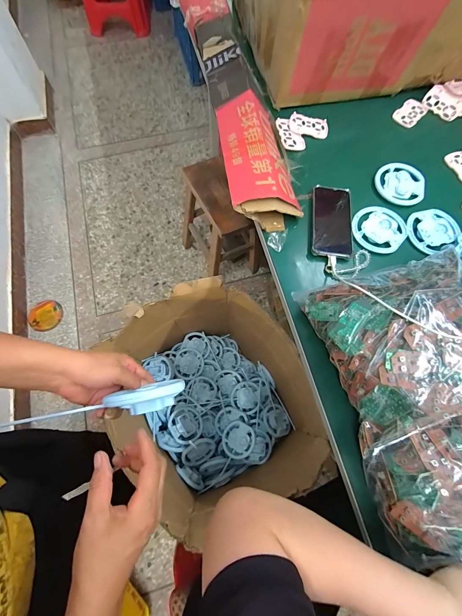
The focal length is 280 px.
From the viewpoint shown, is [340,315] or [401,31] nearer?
[340,315]

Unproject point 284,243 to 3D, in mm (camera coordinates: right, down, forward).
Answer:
(102, -125, 538)

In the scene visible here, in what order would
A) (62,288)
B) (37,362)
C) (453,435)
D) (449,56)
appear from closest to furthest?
1. (37,362)
2. (453,435)
3. (449,56)
4. (62,288)

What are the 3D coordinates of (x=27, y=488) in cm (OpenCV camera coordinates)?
(-25.2, 22.4, 34.7)

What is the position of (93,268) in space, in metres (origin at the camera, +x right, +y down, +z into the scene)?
(-0.645, -0.186, 1.319)

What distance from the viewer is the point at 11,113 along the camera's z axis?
53.09 inches

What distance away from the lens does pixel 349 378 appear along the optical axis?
16.05 inches

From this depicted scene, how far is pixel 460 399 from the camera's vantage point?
35.1 centimetres

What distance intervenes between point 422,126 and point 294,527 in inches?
34.27

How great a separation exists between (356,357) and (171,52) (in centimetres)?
245.7

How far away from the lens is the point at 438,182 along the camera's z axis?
61.5cm

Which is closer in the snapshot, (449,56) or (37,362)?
(37,362)

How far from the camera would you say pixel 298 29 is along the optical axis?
1.756 ft

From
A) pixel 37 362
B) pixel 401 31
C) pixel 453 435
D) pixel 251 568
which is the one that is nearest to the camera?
pixel 251 568

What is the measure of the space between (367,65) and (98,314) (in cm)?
122.8

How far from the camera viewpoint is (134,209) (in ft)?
4.77

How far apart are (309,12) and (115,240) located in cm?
114.3

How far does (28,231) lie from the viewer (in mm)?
1339

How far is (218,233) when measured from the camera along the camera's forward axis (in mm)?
929

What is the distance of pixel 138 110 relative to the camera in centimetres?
165.7

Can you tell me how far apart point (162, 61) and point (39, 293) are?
179.2 centimetres

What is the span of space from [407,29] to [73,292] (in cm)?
137.1

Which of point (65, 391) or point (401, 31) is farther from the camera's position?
point (401, 31)
